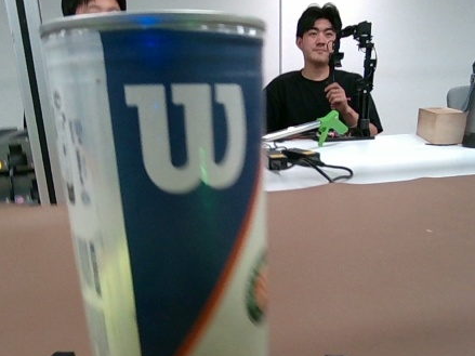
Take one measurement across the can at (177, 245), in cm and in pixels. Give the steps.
True size ≈ 6.9 cm
Edge pixels: (74, 247), (265, 244)
Size in the image = √((265 - 74)² + (247 - 244)²) = 191 px
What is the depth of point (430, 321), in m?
0.342
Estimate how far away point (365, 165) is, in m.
1.000
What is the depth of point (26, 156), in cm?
72.1
